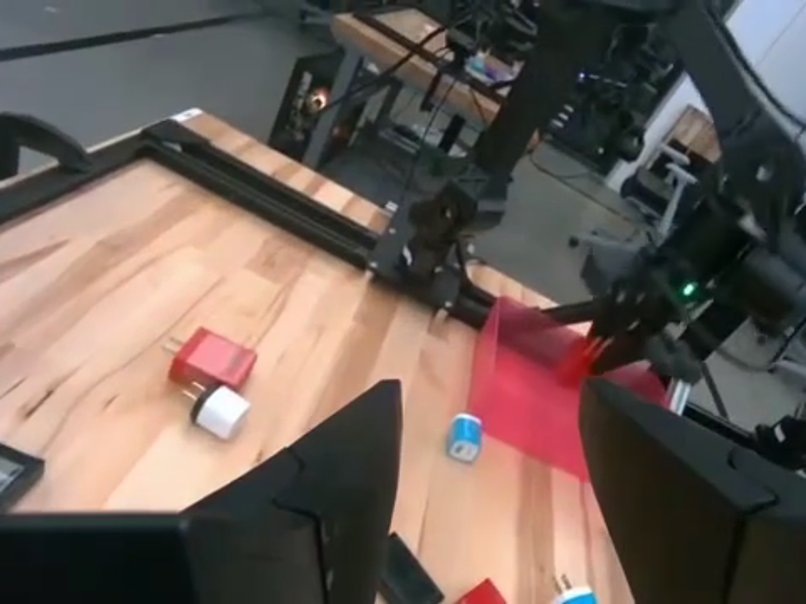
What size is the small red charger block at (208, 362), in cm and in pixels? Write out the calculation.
Real size ≈ 5.8 cm
Edges: (179, 350), (245, 379)
Size in pixels = √((245 - 179)² + (379 - 350)²) = 72 px
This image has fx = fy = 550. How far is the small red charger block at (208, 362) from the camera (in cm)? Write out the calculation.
Depth = focal length × real size / size in pixels = 550 × 5.8 / 72 = 44.3 cm
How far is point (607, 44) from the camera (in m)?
0.550
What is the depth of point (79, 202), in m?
0.561
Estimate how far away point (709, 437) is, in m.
0.078
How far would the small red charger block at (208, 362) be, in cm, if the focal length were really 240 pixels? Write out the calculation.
Depth = focal length × real size / size in pixels = 240 × 5.8 / 72 = 19.3 cm
